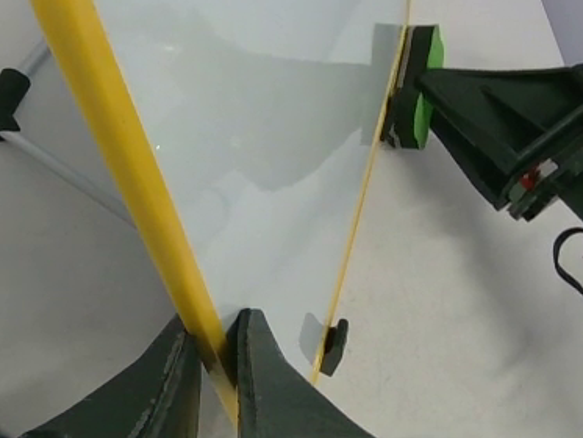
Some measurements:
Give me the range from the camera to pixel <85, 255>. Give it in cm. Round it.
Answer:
about 21 centimeters
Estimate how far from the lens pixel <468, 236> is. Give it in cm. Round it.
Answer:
about 43 centimeters
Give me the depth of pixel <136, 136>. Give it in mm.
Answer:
about 91 millimeters
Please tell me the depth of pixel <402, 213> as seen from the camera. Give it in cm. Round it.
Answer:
about 38 centimeters
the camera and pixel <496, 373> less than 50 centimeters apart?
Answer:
yep
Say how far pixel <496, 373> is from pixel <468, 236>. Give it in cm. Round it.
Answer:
about 9 centimeters
